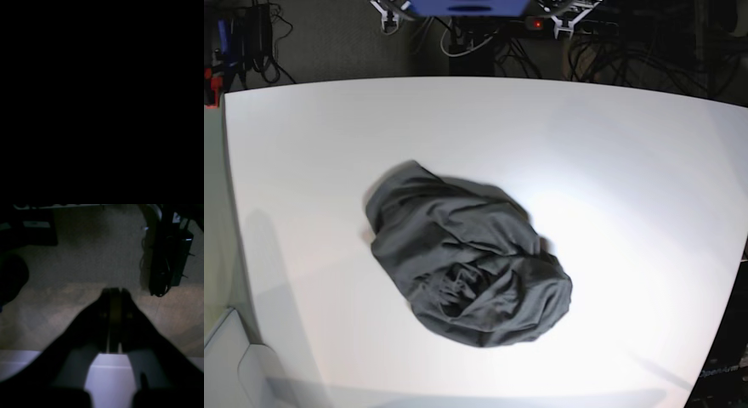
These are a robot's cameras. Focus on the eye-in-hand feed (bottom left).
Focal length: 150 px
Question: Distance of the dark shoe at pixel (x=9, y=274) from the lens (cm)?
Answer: The dark shoe at pixel (x=9, y=274) sits about 60.2 cm away.

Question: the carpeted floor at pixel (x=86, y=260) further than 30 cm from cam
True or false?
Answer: True

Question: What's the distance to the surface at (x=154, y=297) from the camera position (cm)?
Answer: The camera is 67.2 cm from the surface at (x=154, y=297).

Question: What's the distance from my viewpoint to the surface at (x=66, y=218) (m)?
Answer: Its depth is about 0.505 m.

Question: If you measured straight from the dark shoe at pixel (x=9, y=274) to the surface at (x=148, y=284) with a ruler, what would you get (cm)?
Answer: Looks like 54.0 cm.

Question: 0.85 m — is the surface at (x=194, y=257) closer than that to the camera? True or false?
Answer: True

